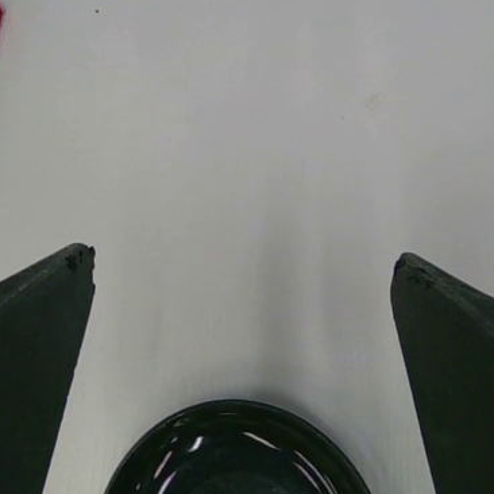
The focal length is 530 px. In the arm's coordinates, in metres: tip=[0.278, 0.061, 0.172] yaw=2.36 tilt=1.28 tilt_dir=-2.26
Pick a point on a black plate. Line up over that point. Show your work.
Black plate: at (240, 470)
Where the gripper would land: (321, 336)
Offset right in the picture ≈ -0.041 m
Offset up in the picture ≈ -0.065 m
Picture right, in the arm's axes = (cos(yaw), sin(yaw)) = (cos(2.36), sin(2.36)) = (-0.710, 0.704)
Picture up, in the arm's axes = (-sin(yaw), cos(yaw)) = (-0.704, -0.710)
Move = offset right × picture right + offset up × picture up = -0.041 × (-0.710, 0.704) + (-0.065) × (-0.704, -0.710) = (0.075, 0.017) m
Goal = tip + move = (0.278, 0.061) + (0.075, 0.017) = (0.353, 0.078) m
Length of the move = √(0.075² + 0.017²) = 0.077 m
Already lined up (within 0.02 m)? 0.077 ≥ 0.02, so no
